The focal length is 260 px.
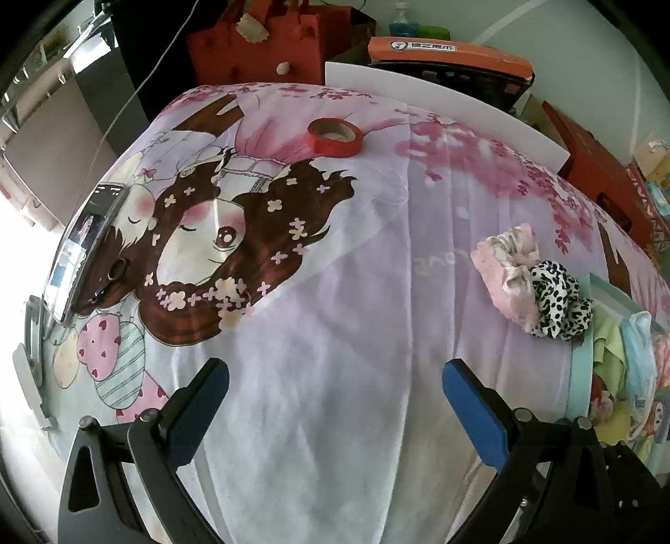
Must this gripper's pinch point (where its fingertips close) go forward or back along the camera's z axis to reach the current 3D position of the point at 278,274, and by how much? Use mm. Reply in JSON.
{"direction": "forward", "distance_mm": 40}

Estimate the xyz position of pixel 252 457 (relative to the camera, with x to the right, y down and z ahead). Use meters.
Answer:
(-0.049, 0.102, 0.125)

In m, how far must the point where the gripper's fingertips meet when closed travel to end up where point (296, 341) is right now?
0.032

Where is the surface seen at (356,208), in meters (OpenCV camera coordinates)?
(0.018, -0.062, 0.194)

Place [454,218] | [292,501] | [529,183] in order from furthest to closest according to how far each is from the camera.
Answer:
1. [529,183]
2. [454,218]
3. [292,501]

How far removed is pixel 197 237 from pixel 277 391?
0.132 meters

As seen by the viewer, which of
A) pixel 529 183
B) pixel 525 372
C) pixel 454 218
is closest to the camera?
pixel 525 372

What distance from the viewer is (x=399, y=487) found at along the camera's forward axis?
0.387 feet

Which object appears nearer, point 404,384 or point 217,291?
point 404,384

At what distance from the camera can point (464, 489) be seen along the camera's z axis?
114mm

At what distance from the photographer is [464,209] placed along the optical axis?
20.2 centimetres

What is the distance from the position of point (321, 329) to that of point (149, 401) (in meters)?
0.135

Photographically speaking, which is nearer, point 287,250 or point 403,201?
point 287,250

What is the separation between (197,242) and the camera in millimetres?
180

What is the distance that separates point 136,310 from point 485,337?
0.262m

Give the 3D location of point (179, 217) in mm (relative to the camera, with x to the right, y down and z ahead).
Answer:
(-134, -61, 188)

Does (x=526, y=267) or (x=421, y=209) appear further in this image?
(x=421, y=209)

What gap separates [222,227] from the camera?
0.603 feet

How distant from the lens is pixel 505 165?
0.777ft

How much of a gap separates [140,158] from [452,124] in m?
0.391

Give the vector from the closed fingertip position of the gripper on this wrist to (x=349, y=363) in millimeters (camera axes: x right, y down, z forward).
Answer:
(10, 10, 18)

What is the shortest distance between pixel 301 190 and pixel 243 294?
98 millimetres

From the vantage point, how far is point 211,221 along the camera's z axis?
187 millimetres

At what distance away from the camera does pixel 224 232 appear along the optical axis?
0.182m

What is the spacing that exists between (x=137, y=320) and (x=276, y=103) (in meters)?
0.298

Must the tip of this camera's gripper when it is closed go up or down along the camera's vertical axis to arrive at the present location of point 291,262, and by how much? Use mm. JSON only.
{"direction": "up", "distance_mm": 53}

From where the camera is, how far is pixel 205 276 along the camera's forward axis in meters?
0.170
